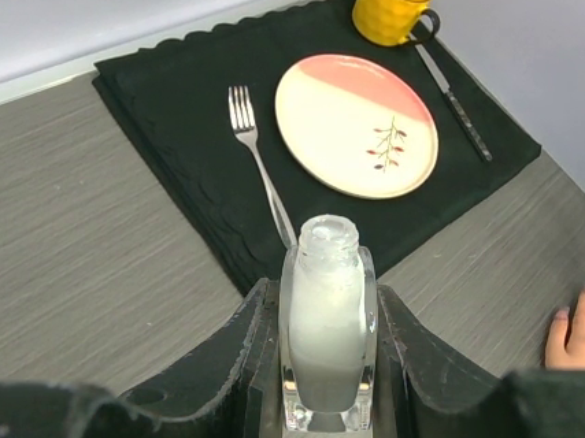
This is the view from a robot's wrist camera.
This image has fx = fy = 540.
Prompt: Pick the farther one: the point at <407, 422> or the open bottle at pixel <328, 340>.
Response: the open bottle at pixel <328, 340>

Prompt: 30 cm — is the point at <397, 190> closer than that to the camera?
Response: no

Prompt: The open bottle at pixel <328, 340> and the point at <385, 260>: distance?
Response: around 46.8 cm

